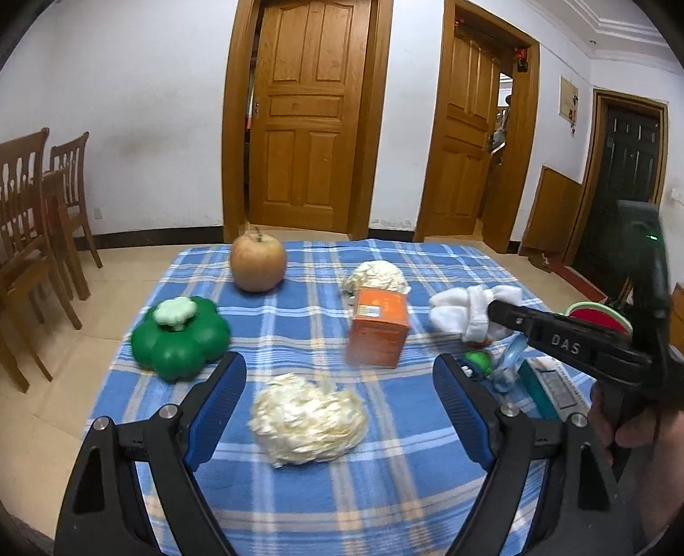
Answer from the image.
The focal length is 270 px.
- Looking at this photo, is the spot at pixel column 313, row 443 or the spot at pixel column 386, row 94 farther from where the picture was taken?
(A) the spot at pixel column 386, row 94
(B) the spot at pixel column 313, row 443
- (A) the spot at pixel column 386, row 94
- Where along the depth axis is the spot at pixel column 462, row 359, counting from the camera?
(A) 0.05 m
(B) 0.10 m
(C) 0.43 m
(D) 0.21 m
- (D) 0.21 m
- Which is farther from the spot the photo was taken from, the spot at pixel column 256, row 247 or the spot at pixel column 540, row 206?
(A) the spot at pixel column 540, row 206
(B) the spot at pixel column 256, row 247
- (A) the spot at pixel column 540, row 206
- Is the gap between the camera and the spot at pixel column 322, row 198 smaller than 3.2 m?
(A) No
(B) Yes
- (B) Yes
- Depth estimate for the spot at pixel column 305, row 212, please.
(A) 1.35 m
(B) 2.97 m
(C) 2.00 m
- (C) 2.00 m
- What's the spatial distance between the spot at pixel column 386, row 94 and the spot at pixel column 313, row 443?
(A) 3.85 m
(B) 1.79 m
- (B) 1.79 m
